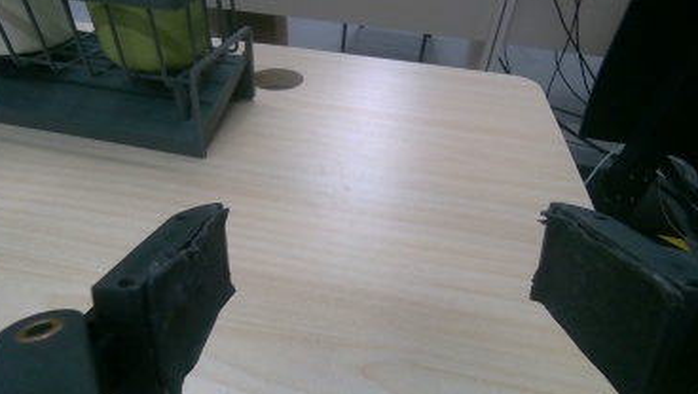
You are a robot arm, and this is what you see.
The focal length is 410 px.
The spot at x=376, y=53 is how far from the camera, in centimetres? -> About 220.4 centimetres
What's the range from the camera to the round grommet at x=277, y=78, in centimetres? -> About 38.6 centimetres
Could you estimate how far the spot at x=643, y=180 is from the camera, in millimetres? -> About 1242 millimetres
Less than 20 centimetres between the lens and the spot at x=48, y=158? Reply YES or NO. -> NO
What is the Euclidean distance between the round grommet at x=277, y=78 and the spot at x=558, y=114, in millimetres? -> About 1736 millimetres
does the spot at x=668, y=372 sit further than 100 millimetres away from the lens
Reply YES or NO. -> NO
